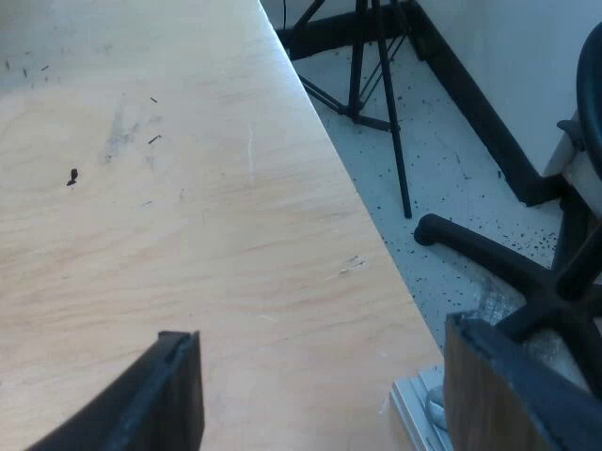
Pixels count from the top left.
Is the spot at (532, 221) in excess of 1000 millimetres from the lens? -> Yes
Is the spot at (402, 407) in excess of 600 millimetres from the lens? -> No
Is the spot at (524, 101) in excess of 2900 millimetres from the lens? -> No
